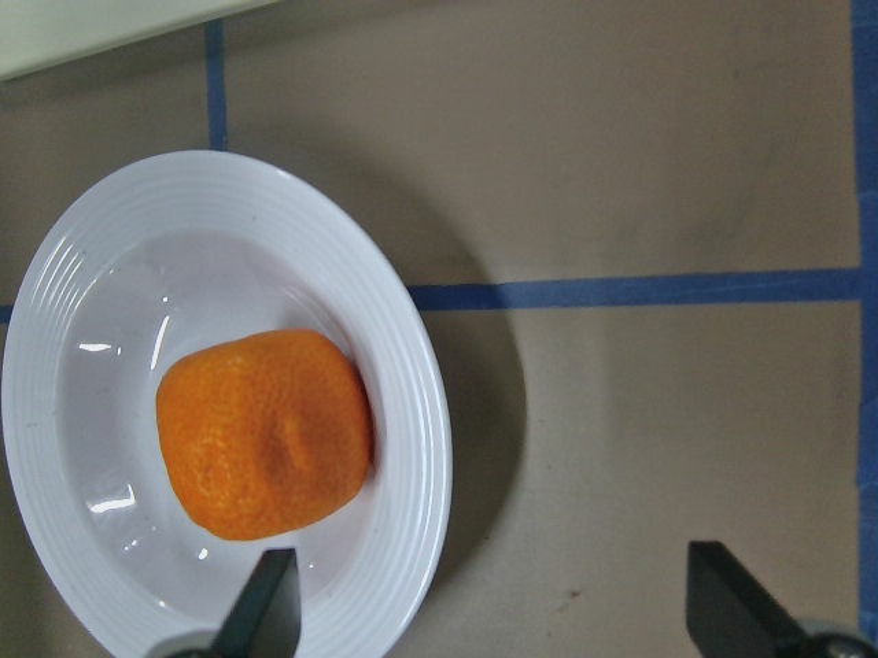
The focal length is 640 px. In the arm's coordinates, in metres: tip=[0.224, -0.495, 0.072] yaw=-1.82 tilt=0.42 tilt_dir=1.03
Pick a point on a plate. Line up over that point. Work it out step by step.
Plate: at (194, 250)
Where the gripper would land: (557, 490)
Gap right in the image ≈ -0.140 m
Gap up in the image ≈ 0.093 m
Image right, in the arm's axes = (cos(yaw), sin(yaw)) = (cos(-1.82), sin(-1.82)) = (-0.247, -0.969)
Image up, in the arm's axes = (-sin(yaw), cos(yaw)) = (0.969, -0.247)
Move = gap right · image right + gap up · image up = -0.140 · (-0.247, -0.969) + 0.093 · (0.969, -0.247) = (0.125, 0.113) m
New position = tip + move = (0.224, -0.495) + (0.125, 0.113) = (0.349, -0.382) m
Length of the move = √(0.125² + 0.113²) = 0.169 m
Lined up before the move (within 0.02 m)? 0.169 ≥ 0.02, so no
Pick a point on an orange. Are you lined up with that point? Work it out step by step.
Orange: at (264, 417)
Where the gripper would land: (557, 490)
Gap right in the image ≈ -0.075 m
Gap up in the image ≈ 0.032 m
Image right, in the arm's axes = (cos(yaw), sin(yaw)) = (cos(-1.82), sin(-1.82)) = (-0.247, -0.969)
Image up, in the arm's axes = (-sin(yaw), cos(yaw)) = (0.969, -0.247)
Move = gap right · image right + gap up · image up = -0.075 · (-0.247, -0.969) + 0.032 · (0.969, -0.247) = (0.050, 0.065) m
New position = tip + move = (0.224, -0.495) + (0.050, 0.065) = (0.274, -0.430) m
Length of the move = √(0.050² + 0.065²) = 0.082 m
Lined up (within 0.02 m)? 0.082 ≥ 0.02, so no
